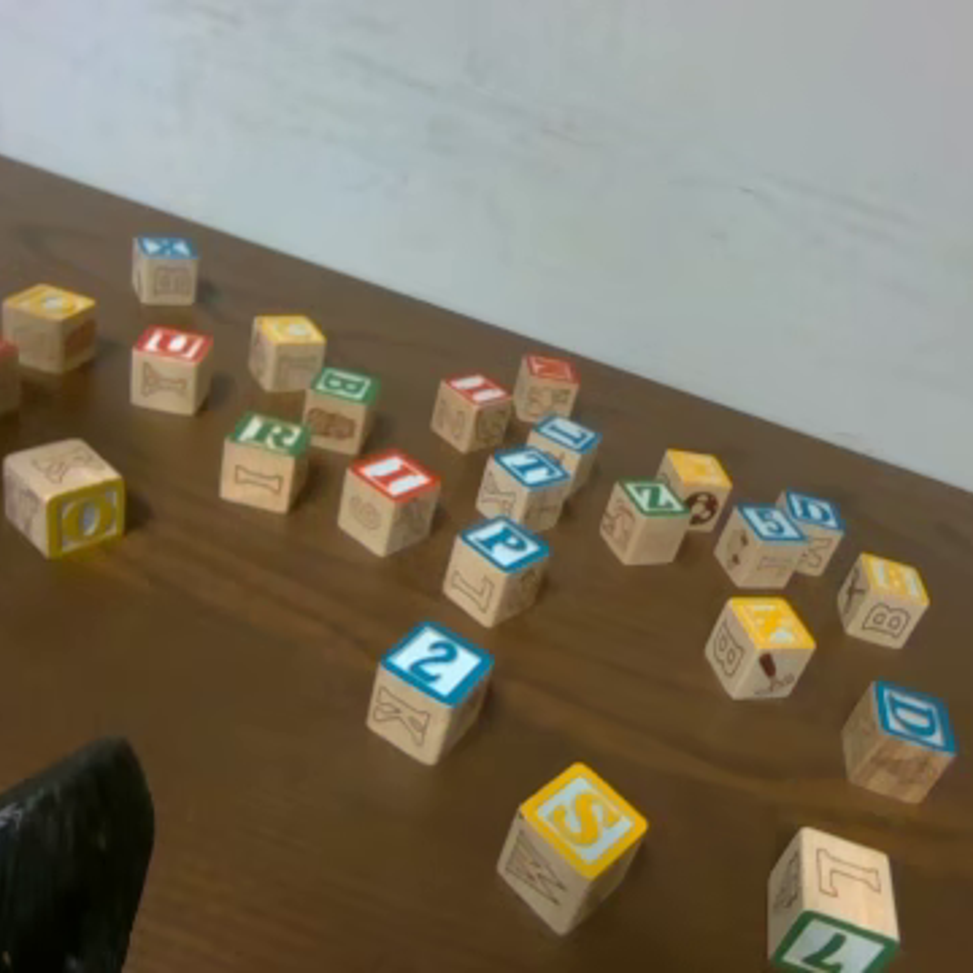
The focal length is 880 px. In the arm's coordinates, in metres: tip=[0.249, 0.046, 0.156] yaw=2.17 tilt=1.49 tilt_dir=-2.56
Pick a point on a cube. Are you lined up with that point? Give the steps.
Cube: pixel (60, 482)
Spot straight below the gripper: below the picture
Gap right in the picture ≈ -0.160 m
Gap up in the picture ≈ 0.210 m
Picture right, in the arm's axes = (cos(yaw), sin(yaw)) = (cos(2.17), sin(2.17)) = (-0.564, 0.826)
Picture up, in the arm's axes = (-sin(yaw), cos(yaw)) = (-0.826, -0.564)
Move = gap right * picture right + gap up * picture up = -0.160 * (-0.564, 0.826) + 0.210 * (-0.826, -0.564) = (-0.083, -0.251) m
Target = tip + move = (0.249, 0.046) + (-0.083, -0.251) = (0.166, -0.205) m
Distance to move = sqrt((-0.083)^2 + (-0.251)^2) = 0.264 m
Lined up (within 0.02 m)? 0.264 >= 0.02, so no
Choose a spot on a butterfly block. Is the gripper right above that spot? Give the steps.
Butterfly block: pixel (393, 485)
Spot straight below the gripper: below the picture
Gap right in the picture ≈ -0.047 m
Gap up in the picture ≈ 0.256 m
Picture right, in the arm's axes = (cos(yaw), sin(yaw)) = (cos(2.17), sin(2.17)) = (-0.564, 0.826)
Picture up, in the arm's axes = (-sin(yaw), cos(yaw)) = (-0.826, -0.564)
Move = gap right * picture right + gap up * picture up = -0.047 * (-0.564, 0.826) + 0.256 * (-0.826, -0.564) = (-0.185, -0.183) m
Target = tip + move = (0.249, 0.046) + (-0.185, -0.183) = (0.064, -0.137) m
Distance to move = sqrt((-0.185)^2 + (-0.183)^2) = 0.260 m
Lined up (within 0.02 m)? 0.260 >= 0.02, so no
